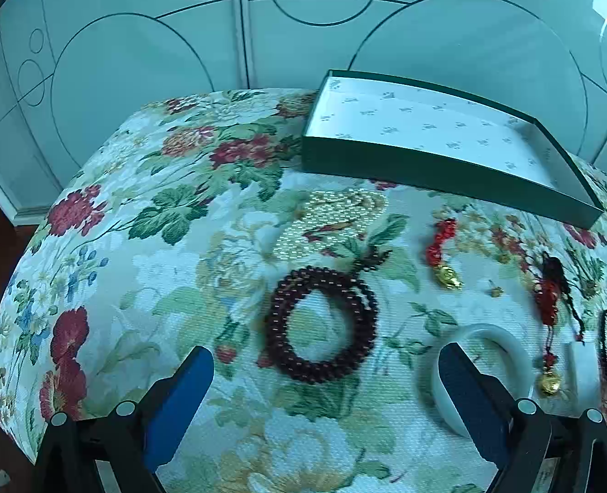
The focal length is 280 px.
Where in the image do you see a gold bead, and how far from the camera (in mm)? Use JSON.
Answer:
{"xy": [549, 382], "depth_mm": 111}

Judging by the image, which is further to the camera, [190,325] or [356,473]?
[190,325]

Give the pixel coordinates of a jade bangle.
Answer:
[499, 338]

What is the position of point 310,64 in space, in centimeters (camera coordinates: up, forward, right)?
(29.2, 37.8, 0.5)

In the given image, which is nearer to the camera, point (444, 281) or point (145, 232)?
point (444, 281)

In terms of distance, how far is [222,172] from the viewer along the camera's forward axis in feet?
0.80

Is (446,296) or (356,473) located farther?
(446,296)

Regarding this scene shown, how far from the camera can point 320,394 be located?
0.421 ft

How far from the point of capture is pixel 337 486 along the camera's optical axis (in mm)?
97

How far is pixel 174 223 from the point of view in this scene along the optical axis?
0.680 feet

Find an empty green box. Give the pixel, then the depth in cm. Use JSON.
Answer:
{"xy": [437, 170], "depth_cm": 20.5}

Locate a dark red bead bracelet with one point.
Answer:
(321, 325)

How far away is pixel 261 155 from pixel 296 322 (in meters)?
0.17

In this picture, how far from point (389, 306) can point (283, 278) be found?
65 millimetres

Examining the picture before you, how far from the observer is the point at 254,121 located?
306 millimetres

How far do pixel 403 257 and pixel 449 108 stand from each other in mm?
300

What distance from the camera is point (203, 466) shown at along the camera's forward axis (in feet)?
0.34

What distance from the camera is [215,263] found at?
7.15 inches

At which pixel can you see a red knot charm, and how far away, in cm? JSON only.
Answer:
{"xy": [435, 255], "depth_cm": 17.5}

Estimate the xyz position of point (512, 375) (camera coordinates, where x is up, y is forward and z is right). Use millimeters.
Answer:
(-77, 122, 127)

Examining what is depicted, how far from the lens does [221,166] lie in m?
0.25

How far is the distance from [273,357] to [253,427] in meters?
0.04
